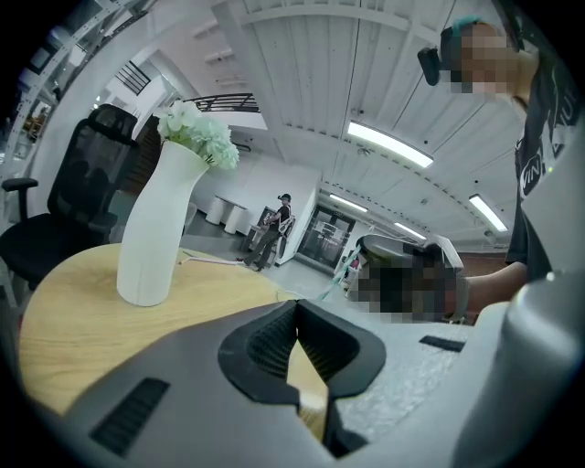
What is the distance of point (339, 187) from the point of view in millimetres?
4273

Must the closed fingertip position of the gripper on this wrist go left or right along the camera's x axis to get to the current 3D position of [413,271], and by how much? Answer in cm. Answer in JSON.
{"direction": "right", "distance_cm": 16.9}

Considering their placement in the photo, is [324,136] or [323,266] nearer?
[324,136]

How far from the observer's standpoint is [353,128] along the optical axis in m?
1.480

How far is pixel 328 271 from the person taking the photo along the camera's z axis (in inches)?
187.40

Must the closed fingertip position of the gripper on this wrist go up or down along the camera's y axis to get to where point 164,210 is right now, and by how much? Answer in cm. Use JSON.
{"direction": "up", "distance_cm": 8.4}

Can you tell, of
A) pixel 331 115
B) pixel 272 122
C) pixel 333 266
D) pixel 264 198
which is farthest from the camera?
pixel 333 266

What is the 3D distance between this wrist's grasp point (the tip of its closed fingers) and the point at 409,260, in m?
0.163

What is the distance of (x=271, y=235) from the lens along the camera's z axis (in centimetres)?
265.7

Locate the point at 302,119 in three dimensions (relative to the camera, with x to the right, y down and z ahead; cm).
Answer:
(16.1, -215.4, 218.4)

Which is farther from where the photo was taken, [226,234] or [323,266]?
[323,266]

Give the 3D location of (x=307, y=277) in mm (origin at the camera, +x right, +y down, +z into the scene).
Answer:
(391, 1252, 3754)

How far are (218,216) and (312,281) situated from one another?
10.270 feet

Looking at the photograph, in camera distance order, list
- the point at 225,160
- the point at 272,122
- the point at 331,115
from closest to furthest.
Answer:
the point at 225,160, the point at 331,115, the point at 272,122

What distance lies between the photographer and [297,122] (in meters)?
2.320

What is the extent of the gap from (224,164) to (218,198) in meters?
3.846

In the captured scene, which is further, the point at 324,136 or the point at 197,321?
the point at 324,136

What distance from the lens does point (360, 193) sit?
3.930 m

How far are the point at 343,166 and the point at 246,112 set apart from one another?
2.780 meters

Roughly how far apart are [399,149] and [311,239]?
3.895 metres

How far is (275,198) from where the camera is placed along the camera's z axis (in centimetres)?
365.6

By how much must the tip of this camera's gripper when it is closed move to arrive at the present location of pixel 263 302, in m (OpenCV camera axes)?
(-0.091, 0.139, 0.245)

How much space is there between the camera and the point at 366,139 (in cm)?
154.1

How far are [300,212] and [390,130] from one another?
8.538 feet

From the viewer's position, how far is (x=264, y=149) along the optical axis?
12.438 feet

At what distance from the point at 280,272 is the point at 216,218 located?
2.272 m

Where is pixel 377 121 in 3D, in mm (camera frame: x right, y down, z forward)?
(1177, -1580, 1456)
